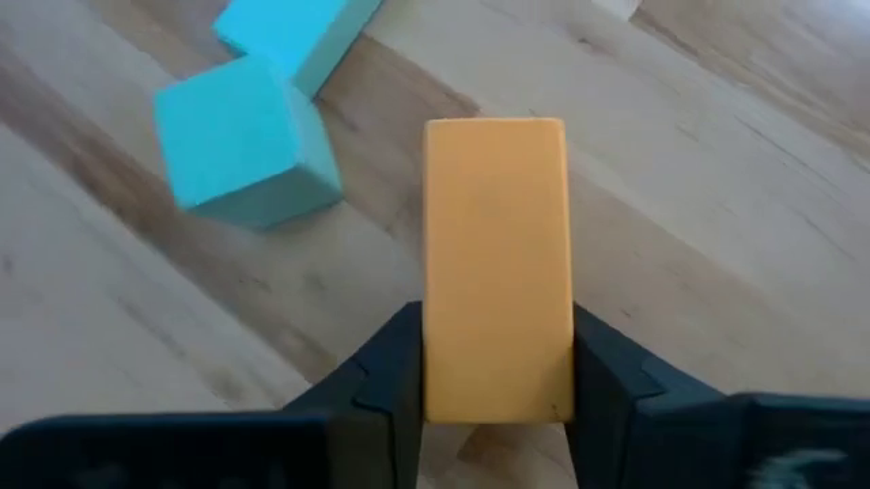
Input: Viewing this photo on a small screen that starts at the top and scrolls down, which of the orange block seen at (x=496, y=304) or the teal cube seen at (x=252, y=171) comes into view first?
Output: the teal cube
Input: True or false: from the camera, it is false that the teal cube seen at (x=252, y=171) is right of the orange block seen at (x=496, y=304)?
Output: true
Input: Within the frame, could more equal-width items be lined up side by side to the right of the teal cube seen at (x=252, y=171) than to its left?
Output: yes
